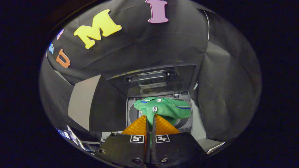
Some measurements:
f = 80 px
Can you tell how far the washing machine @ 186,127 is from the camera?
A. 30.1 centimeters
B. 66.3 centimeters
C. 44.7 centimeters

A. 30.1 centimeters

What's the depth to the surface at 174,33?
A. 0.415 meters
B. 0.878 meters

A. 0.415 meters

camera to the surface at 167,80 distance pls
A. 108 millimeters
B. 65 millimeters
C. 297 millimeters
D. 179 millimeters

C. 297 millimeters

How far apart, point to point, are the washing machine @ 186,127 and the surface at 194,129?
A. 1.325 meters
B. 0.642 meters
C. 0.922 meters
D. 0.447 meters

B. 0.642 meters

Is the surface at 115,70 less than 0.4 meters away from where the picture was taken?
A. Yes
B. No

B. No

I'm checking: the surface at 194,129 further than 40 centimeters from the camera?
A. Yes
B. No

A. Yes

